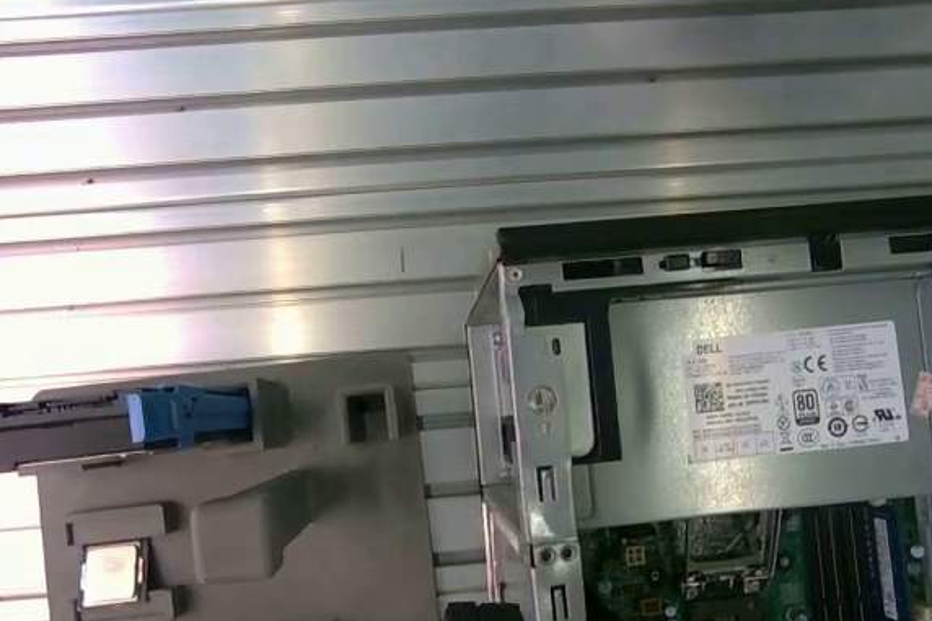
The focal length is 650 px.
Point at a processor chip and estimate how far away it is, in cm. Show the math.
Position in the image: (113, 568)
Endpoints: (82, 574), (144, 574)
Apparent span = 144 - 82 = 62 px
Physical span ≈ 3.4 cm
Distance = focal length * physical span / apparent span = 650 * 3.4 / 62 = 35.6 cm
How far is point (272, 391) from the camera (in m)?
0.360
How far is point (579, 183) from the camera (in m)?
0.387
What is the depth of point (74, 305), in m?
0.377
